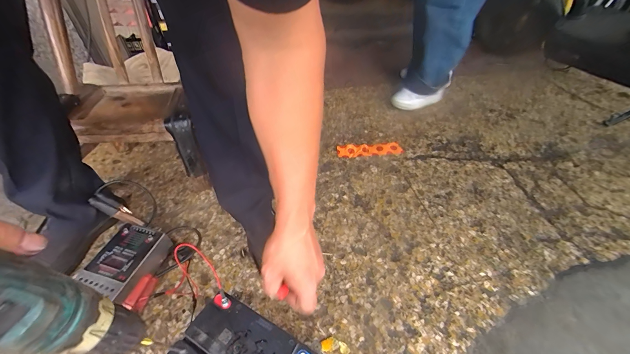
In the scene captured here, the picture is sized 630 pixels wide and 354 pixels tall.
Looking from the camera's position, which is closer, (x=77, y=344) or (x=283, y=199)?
(x=77, y=344)

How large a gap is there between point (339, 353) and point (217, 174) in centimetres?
42.1

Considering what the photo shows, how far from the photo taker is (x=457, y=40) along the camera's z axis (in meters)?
0.959

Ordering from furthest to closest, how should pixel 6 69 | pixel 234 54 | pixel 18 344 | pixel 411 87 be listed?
pixel 411 87, pixel 6 69, pixel 234 54, pixel 18 344

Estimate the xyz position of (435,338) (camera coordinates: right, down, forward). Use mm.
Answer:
(231, 310, 512)

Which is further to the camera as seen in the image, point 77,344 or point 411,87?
point 411,87

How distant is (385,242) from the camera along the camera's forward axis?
0.661 metres

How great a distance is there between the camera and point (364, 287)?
581 millimetres

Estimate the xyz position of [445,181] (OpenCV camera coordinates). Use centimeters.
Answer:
(40.0, 1.4, 81.7)

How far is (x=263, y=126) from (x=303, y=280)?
0.635ft

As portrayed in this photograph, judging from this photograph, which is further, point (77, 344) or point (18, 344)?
point (77, 344)

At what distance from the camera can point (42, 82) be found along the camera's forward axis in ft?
1.415

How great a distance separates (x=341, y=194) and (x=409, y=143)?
347 mm

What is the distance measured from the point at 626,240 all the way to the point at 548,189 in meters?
0.199

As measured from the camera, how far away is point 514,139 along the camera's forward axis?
100.1cm

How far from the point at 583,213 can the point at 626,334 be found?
35.1 cm

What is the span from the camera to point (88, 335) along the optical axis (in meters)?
0.199

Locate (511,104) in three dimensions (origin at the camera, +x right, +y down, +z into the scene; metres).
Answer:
(0.875, -0.323, 1.189)

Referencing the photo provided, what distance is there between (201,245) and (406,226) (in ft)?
1.686

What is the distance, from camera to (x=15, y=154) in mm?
426

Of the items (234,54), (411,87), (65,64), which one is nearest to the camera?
(234,54)

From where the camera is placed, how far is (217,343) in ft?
1.156

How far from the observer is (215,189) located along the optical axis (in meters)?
0.589
